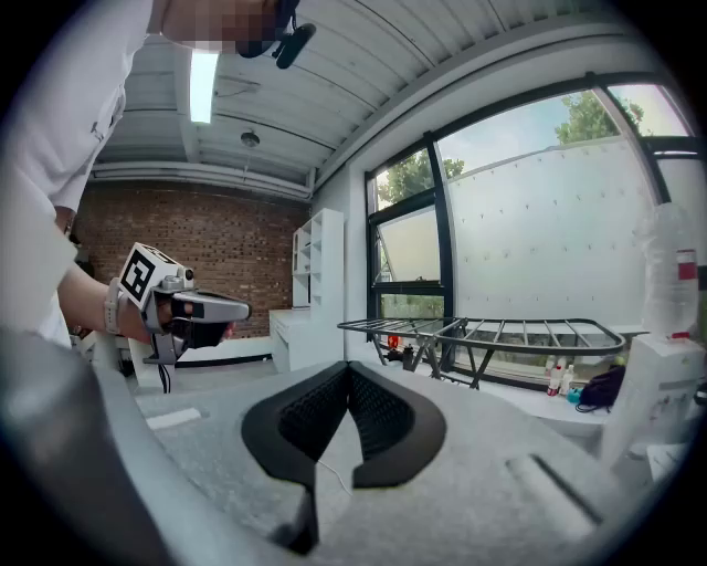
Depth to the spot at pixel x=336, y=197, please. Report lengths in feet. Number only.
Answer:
6.6
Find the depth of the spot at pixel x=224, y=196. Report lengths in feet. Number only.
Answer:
6.0
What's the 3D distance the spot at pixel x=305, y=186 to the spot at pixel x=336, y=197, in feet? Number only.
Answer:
2.3
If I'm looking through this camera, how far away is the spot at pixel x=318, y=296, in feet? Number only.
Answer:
5.3
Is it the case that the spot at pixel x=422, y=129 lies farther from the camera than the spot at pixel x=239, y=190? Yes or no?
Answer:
no
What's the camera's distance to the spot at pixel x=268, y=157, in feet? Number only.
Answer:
6.0
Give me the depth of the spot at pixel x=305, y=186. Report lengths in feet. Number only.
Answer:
7.6
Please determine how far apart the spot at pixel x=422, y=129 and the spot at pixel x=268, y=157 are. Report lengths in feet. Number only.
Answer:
6.3
